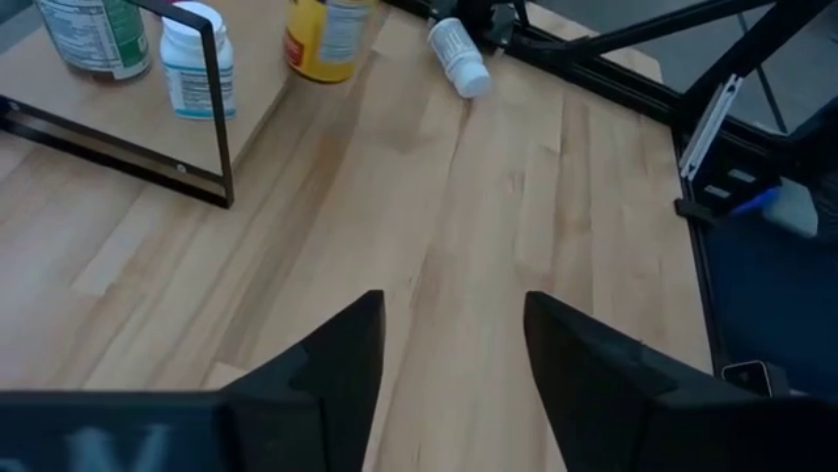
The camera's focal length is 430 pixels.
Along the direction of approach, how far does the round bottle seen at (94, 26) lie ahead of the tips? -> 24.2 centimetres
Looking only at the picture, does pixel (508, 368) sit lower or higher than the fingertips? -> lower
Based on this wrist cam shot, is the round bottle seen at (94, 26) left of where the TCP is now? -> yep
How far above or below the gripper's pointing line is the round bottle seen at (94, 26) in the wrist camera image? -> 9.7 centimetres up
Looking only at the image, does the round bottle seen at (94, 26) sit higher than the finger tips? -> yep
